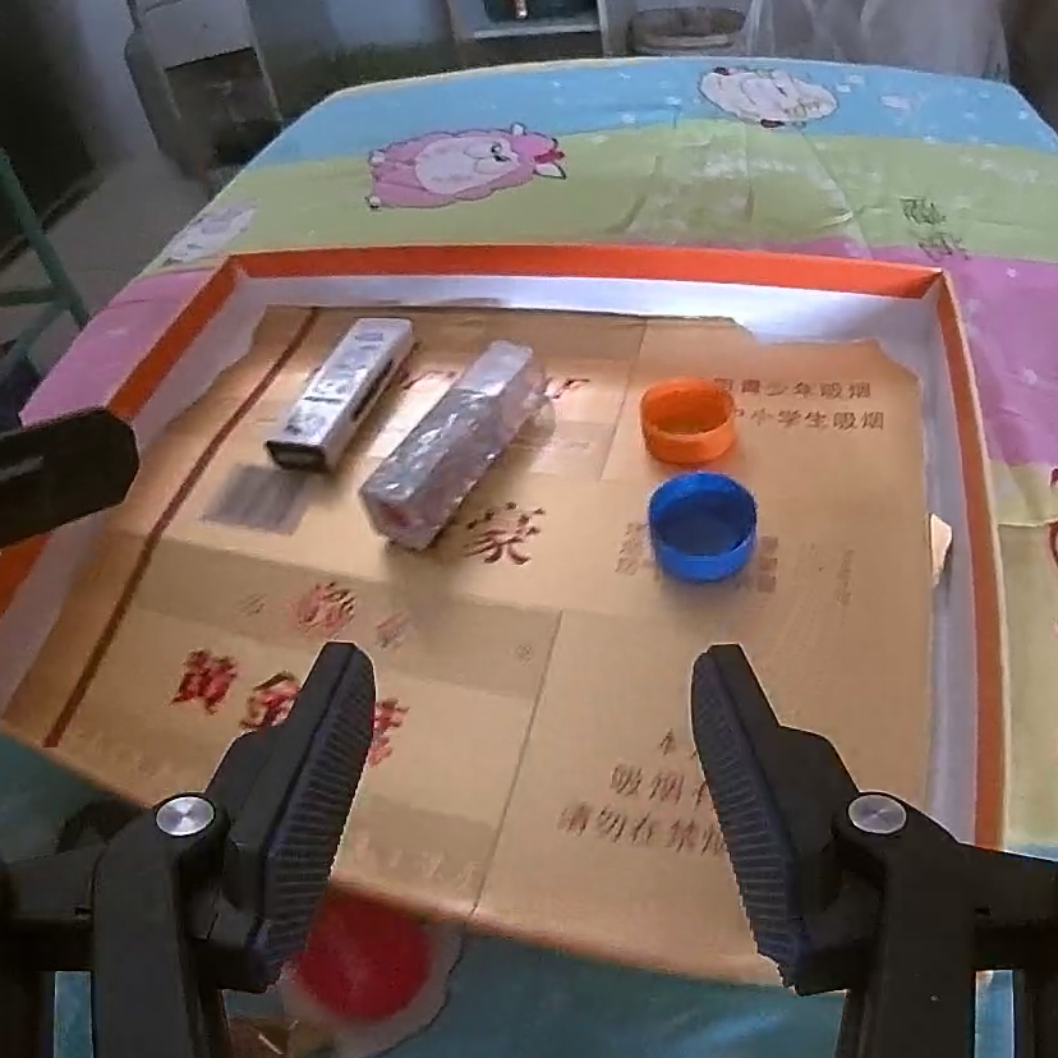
### Answer right or left: where is the box at x=341, y=376 relative to the blue cap at x=702, y=528 in the photo?
left

### Would carrying the orange cap at x=688, y=421 to the red cap at x=363, y=967 move it farther from the camera or closer to the camera?
closer

### Which way along the image's horizontal axis does the blue cap at x=702, y=528 need to go to meet the red cap at x=363, y=967? Reply with left or right.
left

### compared to the red cap at x=363, y=967, is the blue cap at x=702, y=528 farther from or closer to the camera?
farther

### The box at x=341, y=376 doesn't move. Which way, right or left, does the orange cap at x=688, y=421 need to travel in the image to reach it?
left

### If someone dragged the red cap at x=363, y=967 to the box at x=341, y=376, would that drag bring the object closer to the camera or farther from it?
farther

### For reaching the red cap at x=363, y=967, does the orange cap at x=688, y=421 go up or down in the picture?
down

### Is the blue cap at x=702, y=528 narrow enough for a 0.01 meters grip?
nope

